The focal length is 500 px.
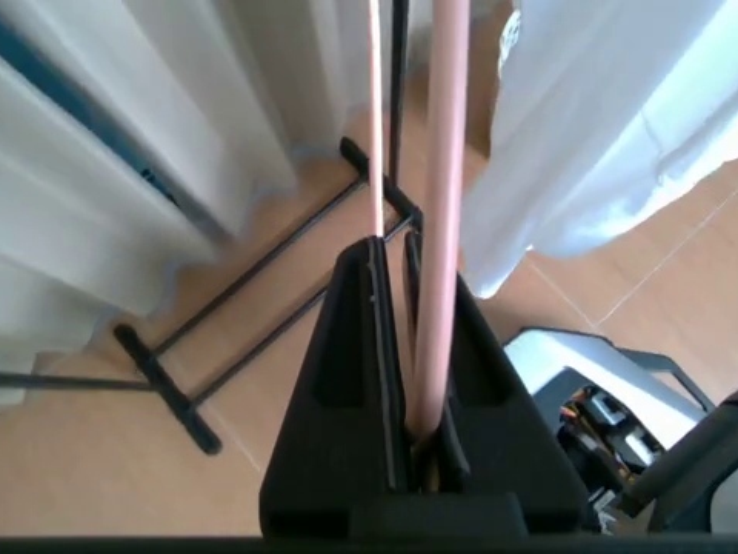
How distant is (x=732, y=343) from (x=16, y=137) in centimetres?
146.8

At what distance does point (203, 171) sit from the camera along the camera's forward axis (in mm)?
991

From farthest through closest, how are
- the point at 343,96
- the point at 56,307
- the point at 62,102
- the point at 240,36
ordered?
the point at 343,96, the point at 56,307, the point at 240,36, the point at 62,102

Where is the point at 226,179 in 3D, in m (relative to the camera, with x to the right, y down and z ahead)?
(-0.318, -0.219, 1.115)

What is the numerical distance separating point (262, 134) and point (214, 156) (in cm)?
10.8

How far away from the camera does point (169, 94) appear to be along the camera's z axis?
2.653 ft

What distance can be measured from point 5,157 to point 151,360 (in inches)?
25.97

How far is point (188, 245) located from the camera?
114.2 cm

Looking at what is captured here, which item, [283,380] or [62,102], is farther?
[283,380]

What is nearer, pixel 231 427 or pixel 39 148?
pixel 39 148

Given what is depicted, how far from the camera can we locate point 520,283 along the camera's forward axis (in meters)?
1.26

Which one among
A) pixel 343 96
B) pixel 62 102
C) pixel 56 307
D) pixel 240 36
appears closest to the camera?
pixel 62 102

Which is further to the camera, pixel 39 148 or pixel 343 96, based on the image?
pixel 343 96

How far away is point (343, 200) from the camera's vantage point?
4.379ft

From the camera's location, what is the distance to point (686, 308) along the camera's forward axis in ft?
4.01

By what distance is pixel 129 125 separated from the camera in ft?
2.37

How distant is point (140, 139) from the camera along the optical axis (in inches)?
29.89

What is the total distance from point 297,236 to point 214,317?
0.30m

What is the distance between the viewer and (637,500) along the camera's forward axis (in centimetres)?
36.1

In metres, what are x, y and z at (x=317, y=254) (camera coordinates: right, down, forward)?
(-0.135, -0.059, 1.303)

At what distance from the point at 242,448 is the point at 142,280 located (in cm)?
46.3

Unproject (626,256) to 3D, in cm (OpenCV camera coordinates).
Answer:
(63.9, -5.2, 126.6)
